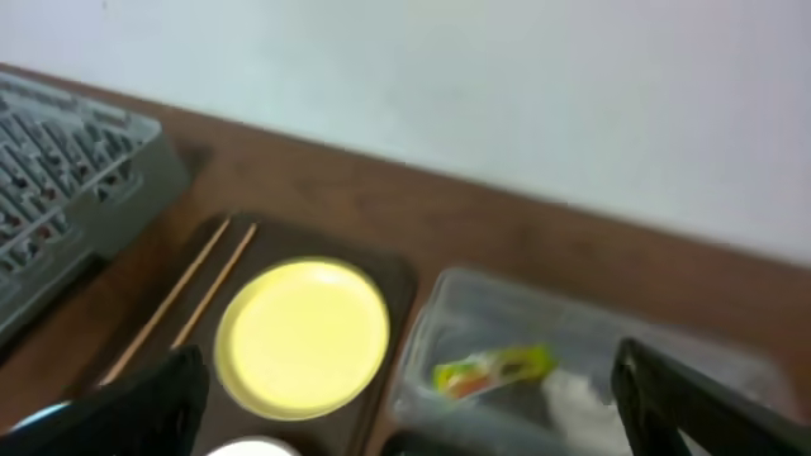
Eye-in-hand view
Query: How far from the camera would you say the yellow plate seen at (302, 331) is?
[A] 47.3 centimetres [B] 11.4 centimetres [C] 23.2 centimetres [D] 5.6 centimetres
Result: [A] 47.3 centimetres
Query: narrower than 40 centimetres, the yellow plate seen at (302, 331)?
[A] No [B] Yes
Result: [B] Yes
